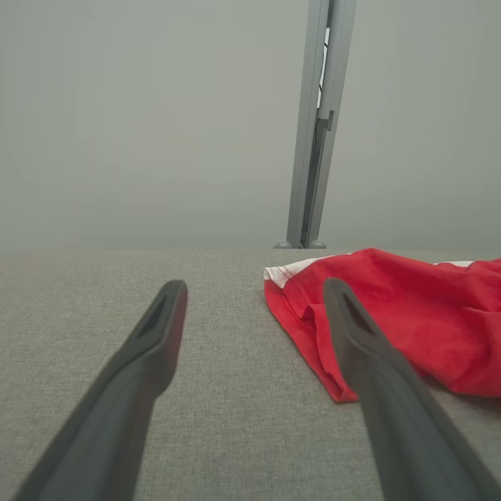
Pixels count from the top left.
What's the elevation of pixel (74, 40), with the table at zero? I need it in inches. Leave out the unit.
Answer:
9
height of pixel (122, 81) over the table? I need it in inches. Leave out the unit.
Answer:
7
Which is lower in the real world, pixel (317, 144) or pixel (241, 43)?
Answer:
pixel (317, 144)
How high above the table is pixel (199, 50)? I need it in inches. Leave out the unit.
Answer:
8
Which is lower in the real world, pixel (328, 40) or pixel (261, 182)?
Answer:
pixel (261, 182)
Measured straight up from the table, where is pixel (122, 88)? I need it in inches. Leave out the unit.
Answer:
6
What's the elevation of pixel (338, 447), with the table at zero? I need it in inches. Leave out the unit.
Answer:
0
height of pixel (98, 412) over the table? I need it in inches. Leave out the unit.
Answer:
5
